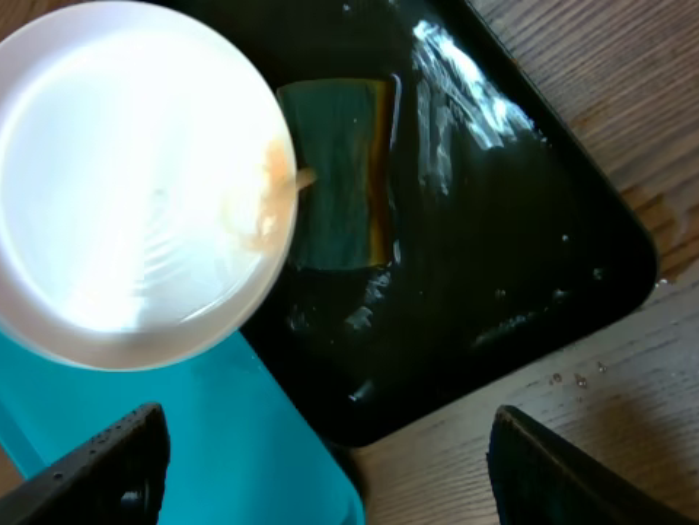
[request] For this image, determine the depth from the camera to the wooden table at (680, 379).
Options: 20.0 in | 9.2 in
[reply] 9.2 in
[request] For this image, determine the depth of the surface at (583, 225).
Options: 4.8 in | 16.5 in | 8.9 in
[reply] 8.9 in
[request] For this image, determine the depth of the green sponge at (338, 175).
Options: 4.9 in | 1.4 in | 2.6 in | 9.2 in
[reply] 9.2 in
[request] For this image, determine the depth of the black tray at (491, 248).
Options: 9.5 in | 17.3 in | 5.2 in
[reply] 9.5 in
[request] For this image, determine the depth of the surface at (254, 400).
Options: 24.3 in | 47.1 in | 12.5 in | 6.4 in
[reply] 12.5 in
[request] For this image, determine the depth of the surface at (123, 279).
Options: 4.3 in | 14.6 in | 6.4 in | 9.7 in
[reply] 9.7 in
